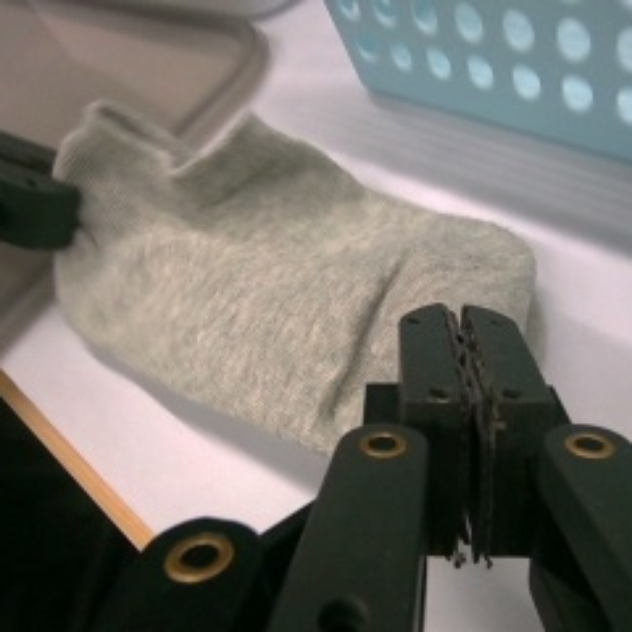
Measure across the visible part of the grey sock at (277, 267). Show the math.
Real span: about 7.2 cm
Endpoints: (215, 407), (326, 159)
Apparent span = sqrt((326 - 215)^2 + (407 - 159)^2) = 272 px
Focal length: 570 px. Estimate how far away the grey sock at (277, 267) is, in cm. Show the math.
Depth = focal length * real span / apparent span = 570 * 7.2 / 272 = 15.1 cm
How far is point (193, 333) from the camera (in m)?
0.150
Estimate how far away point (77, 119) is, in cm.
25.5
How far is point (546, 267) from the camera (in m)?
0.147
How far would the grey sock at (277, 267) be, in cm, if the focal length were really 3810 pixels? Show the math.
Depth = focal length * real span / apparent span = 3810 * 7.2 / 272 = 100.9 cm
